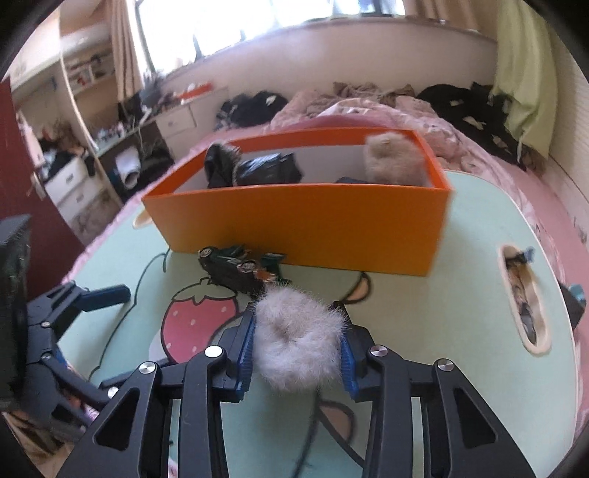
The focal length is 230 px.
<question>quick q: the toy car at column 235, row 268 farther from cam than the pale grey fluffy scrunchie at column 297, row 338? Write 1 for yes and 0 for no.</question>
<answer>1</answer>
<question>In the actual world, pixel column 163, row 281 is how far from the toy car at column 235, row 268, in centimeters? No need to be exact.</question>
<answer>~9 centimeters.</answer>
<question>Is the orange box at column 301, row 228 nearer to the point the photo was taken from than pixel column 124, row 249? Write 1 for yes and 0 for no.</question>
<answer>1</answer>
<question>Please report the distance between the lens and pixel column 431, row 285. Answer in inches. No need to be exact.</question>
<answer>~5 inches.</answer>
